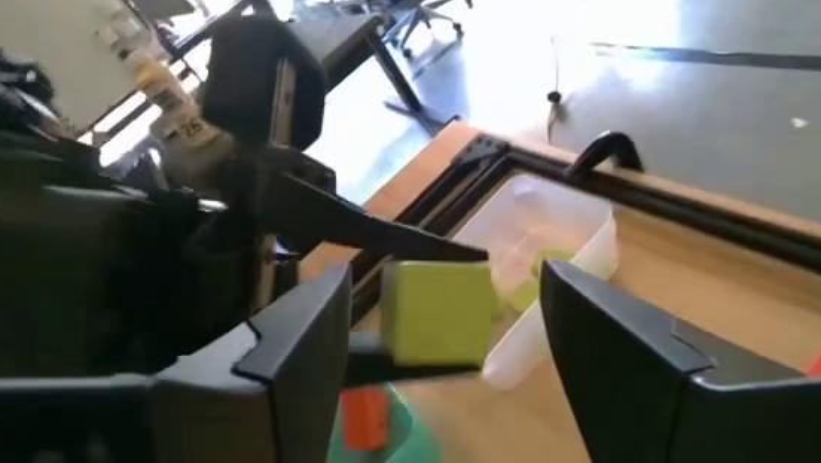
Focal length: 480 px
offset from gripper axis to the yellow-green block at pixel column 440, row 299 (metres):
right 0.001, down 0.029
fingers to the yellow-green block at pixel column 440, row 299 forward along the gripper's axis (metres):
0.036
